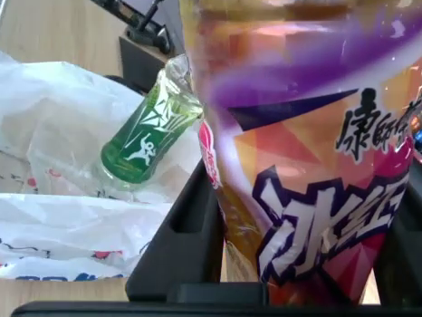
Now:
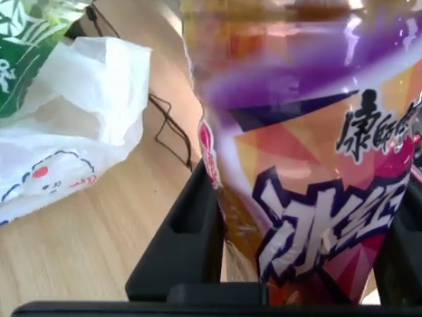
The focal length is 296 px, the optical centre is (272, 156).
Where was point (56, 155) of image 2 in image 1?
hidden
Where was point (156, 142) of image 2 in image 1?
hidden
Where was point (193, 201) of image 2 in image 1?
on the gripper
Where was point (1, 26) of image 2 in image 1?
[155, 121]
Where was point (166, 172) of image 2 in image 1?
hidden
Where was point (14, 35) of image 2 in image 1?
[161, 127]
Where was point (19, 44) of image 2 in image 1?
[163, 133]
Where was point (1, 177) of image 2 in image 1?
[141, 233]
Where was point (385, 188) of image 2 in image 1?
on the gripper
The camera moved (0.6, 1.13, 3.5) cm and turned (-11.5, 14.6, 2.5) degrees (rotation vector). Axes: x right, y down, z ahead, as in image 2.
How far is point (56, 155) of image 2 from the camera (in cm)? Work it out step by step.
Same point in image 1: hidden, so can't triangulate
Estimated depth ≈ 22.2 cm
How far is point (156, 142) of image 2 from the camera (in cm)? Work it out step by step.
Same point in image 1: hidden, so can't triangulate
Estimated depth ≈ 41.7 cm
